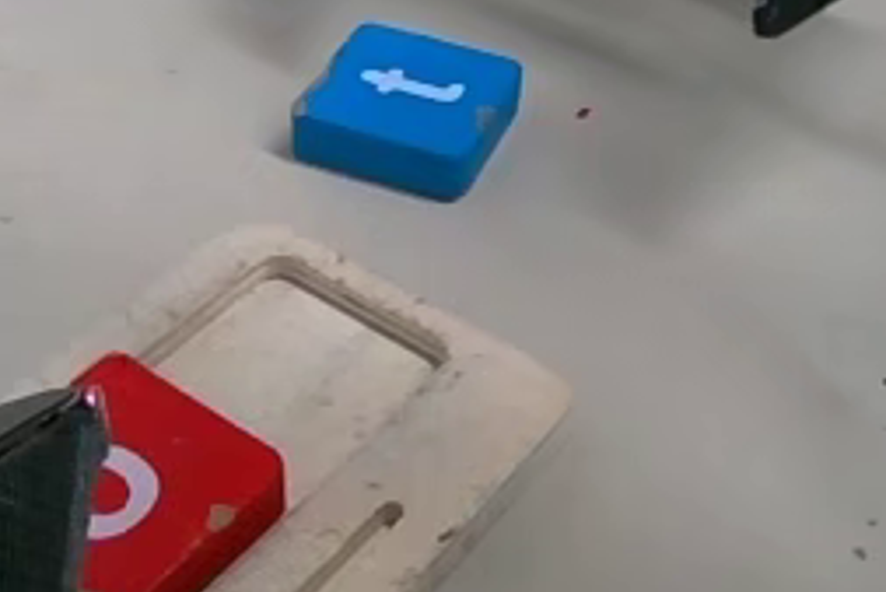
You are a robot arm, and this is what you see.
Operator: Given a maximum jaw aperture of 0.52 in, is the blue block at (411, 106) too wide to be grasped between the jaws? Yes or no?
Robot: Yes
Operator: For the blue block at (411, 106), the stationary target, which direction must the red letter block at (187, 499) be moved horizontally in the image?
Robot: Right
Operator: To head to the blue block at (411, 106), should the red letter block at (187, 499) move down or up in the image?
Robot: Up
